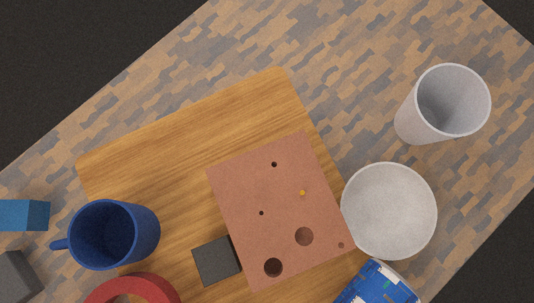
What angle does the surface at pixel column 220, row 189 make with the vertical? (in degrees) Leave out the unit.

90

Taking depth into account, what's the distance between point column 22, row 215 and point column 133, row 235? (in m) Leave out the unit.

0.130

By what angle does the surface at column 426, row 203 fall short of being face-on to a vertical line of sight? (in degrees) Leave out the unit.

58

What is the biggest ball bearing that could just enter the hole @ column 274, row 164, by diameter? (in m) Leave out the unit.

0.007

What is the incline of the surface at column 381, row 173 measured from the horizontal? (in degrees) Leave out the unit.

49

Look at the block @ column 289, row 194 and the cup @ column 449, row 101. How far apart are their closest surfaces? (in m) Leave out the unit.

0.124

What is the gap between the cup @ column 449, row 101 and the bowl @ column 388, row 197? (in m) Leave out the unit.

0.037

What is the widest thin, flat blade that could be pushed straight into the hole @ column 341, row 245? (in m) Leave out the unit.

0.007

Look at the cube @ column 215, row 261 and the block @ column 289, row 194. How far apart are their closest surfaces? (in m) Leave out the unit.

0.005

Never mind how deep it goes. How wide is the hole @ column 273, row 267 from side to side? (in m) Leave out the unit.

0.021

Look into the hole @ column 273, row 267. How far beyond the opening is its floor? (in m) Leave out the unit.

0.033

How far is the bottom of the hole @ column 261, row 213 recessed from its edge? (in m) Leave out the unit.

0.008

